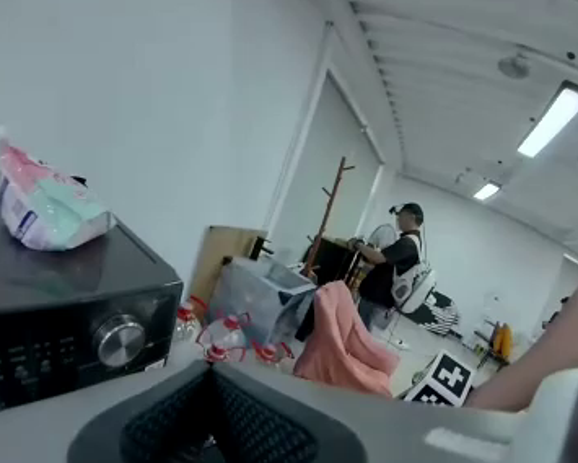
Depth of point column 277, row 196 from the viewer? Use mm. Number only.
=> 1830
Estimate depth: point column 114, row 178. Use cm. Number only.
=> 78
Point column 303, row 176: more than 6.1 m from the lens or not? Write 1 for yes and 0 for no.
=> 0
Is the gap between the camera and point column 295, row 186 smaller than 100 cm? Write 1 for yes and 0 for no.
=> 0
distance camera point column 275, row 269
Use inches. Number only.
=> 72
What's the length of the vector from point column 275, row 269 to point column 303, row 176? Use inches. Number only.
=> 41
